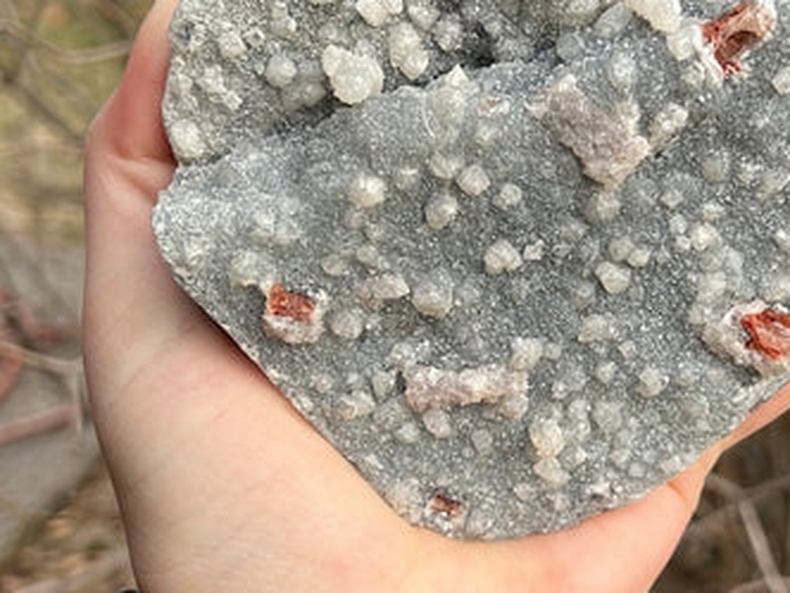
1. Hey, how wide's the reddish crystal patch at (736, 34)?
roughly 0.7 cm
2. Compute the depth of the mineral specimen at (591, 60) in camera coordinates.
roughly 26.6 cm
